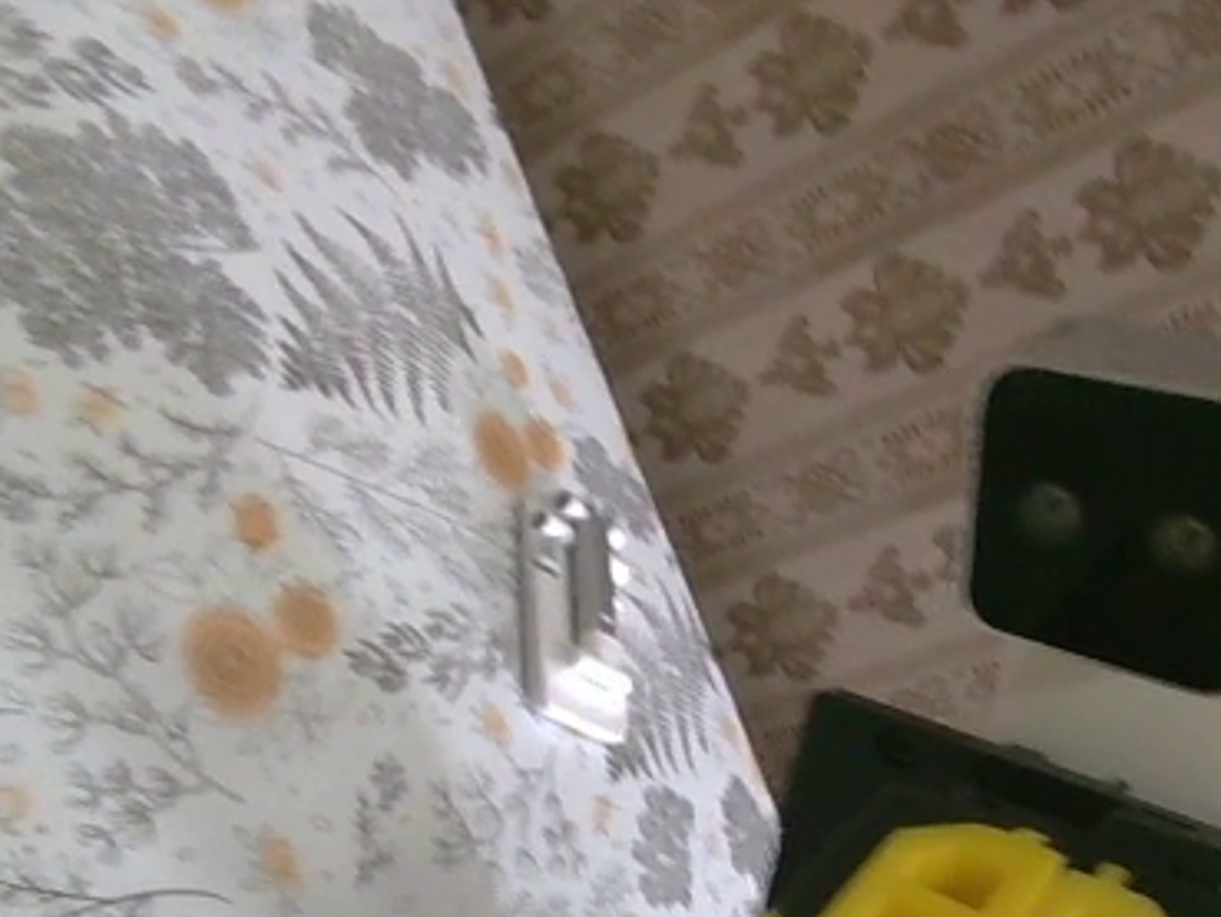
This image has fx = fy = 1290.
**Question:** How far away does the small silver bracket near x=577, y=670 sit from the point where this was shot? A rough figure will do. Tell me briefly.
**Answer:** 57 centimeters, roughly.

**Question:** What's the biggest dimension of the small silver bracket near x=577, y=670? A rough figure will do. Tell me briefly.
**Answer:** My estimate is 11 centimeters.

